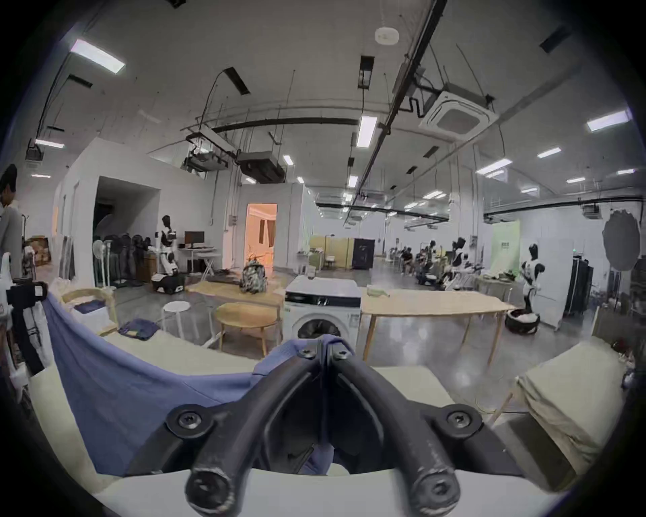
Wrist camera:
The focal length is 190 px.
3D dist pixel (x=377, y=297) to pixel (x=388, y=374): 778 mm
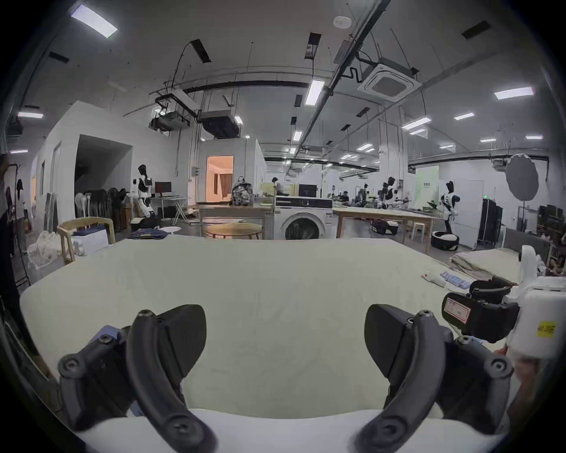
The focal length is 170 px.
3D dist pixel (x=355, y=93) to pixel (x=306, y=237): 6609 mm
